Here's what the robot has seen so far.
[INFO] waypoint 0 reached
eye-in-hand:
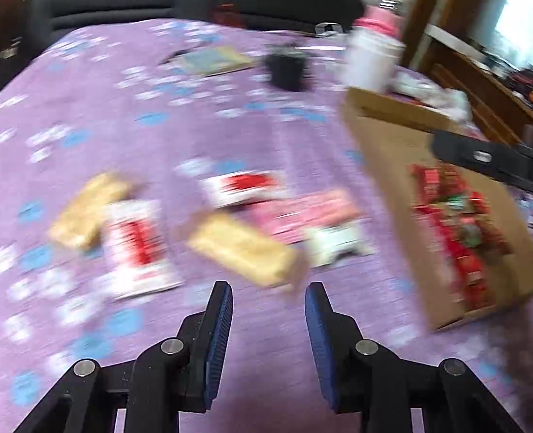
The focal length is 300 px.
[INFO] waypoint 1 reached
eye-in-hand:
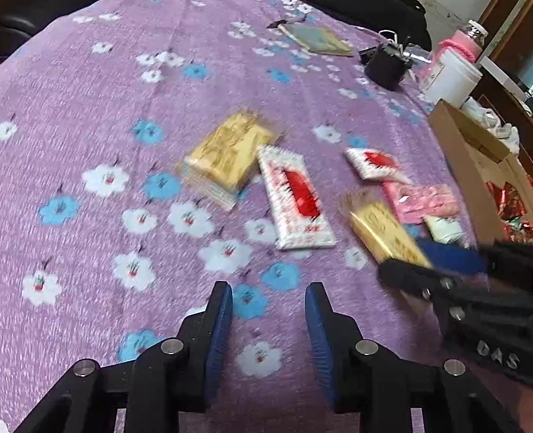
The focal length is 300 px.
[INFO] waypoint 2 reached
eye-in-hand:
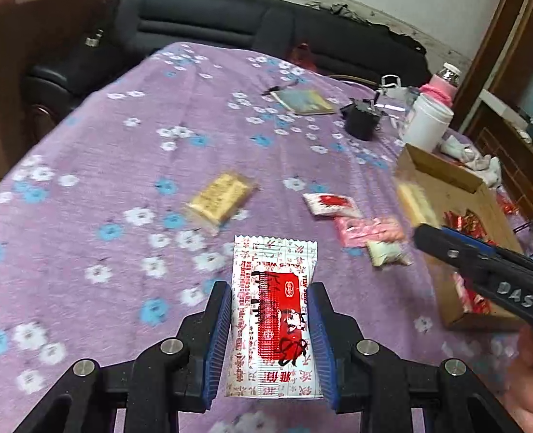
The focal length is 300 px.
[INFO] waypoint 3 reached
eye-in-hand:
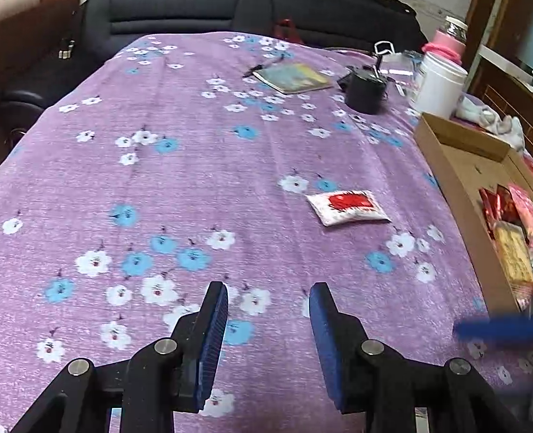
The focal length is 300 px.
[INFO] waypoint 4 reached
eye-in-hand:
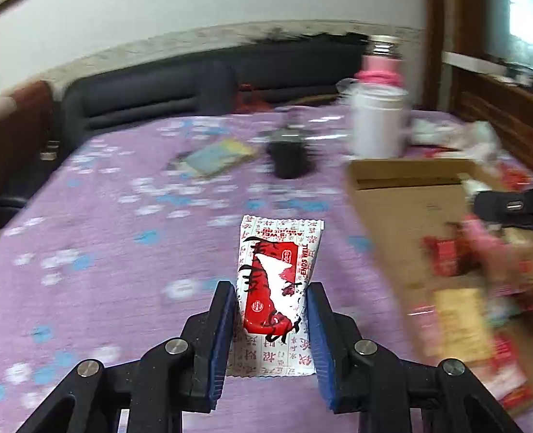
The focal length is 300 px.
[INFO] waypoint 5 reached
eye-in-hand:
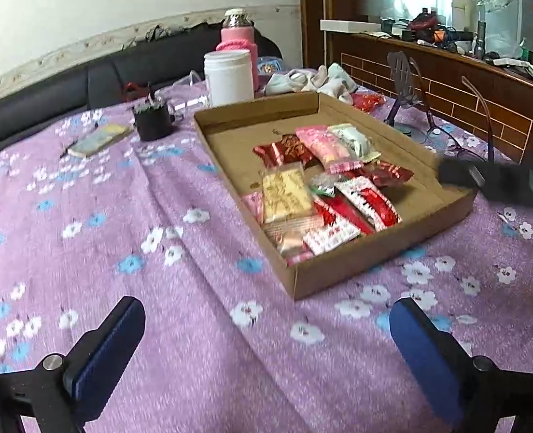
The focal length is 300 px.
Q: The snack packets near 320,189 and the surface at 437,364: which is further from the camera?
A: the snack packets near 320,189
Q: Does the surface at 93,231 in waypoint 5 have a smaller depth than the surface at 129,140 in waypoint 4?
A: yes
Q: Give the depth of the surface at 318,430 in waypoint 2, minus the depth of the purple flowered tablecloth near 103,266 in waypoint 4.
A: -10.6 cm
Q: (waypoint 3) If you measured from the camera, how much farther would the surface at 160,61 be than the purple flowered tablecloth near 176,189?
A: 18.9 cm
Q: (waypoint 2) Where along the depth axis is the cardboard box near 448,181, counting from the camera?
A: 47.4 cm
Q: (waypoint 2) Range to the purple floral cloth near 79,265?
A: 21.0 cm
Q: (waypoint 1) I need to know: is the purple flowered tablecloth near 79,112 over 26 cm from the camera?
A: no
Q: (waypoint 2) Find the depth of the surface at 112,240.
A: 23.8 cm
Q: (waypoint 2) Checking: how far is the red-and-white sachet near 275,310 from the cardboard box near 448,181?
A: 50.2 cm
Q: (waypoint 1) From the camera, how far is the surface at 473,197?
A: 26.5 cm
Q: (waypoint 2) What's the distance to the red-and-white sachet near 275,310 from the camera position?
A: 11.3 cm
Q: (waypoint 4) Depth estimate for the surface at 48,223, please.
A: 33.7 cm
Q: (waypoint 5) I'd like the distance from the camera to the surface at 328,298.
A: 19.8 cm
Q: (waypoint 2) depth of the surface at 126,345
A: 18.2 cm
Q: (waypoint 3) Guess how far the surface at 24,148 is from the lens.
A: 24.4 cm
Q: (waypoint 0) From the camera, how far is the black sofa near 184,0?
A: 105.3 cm
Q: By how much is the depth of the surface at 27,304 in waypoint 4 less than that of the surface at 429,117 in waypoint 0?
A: 16.4 cm
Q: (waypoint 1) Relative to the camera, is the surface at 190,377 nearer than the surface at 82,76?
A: yes
